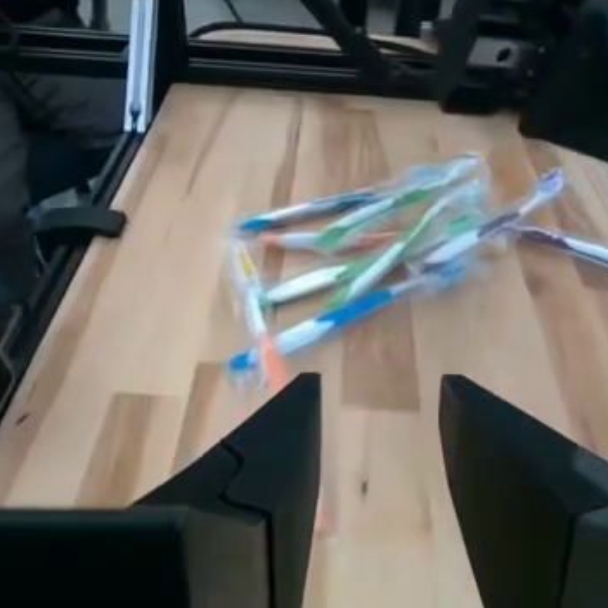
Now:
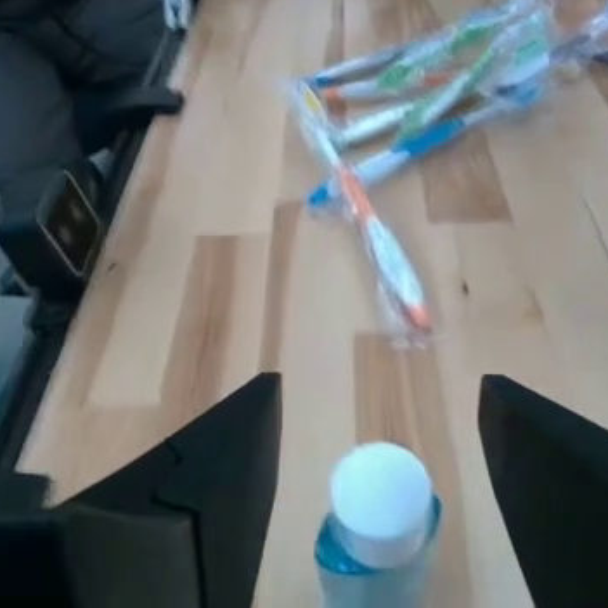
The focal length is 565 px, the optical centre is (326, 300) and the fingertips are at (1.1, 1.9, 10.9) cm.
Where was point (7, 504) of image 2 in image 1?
out of view
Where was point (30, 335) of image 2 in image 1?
out of view
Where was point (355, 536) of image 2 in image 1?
out of view
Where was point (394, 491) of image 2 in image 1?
out of view
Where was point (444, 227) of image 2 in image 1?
[355, 412]
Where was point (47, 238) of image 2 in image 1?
out of view
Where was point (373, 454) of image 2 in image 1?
out of view
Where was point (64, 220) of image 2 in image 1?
out of view
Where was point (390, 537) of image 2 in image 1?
out of view
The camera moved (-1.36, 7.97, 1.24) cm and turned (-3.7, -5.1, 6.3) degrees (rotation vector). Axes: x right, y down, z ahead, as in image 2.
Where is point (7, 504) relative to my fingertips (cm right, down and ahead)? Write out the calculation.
Match in image 1: out of view, so can't triangulate
Estimated depth ≈ 21.6 cm
Right of the camera = (x - centre x) × depth / focal length = (7 - 326) × 21.6 / 565 = -12.2 cm
Down from the camera = (y - centre y) × depth / focal length = (504 - 300) × 21.6 / 565 = 7.8 cm
From the fingertips = (right, down, depth) - fingertips = (-12.2, 7.8, 21.6) - (1.1, 1.9, 10.9) = (-13.3, 5.9, 10.7) cm
If I closed now, would that point be between the fingertips? no
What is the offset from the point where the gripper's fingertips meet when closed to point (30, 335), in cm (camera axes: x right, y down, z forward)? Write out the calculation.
Match in image 1: out of view, so can't triangulate
Estimated depth ≈ 28.1 cm
Right of the camera ≈ -14.9 cm
Down from the camera ≈ 1.7 cm
From the fingertips = (right, down, depth) - fingertips = (-14.9, 1.7, 28.1) - (1.1, 1.9, 10.9) = (-16.0, -0.2, 17.2) cm
If I closed now, would that point be between the fingertips? no
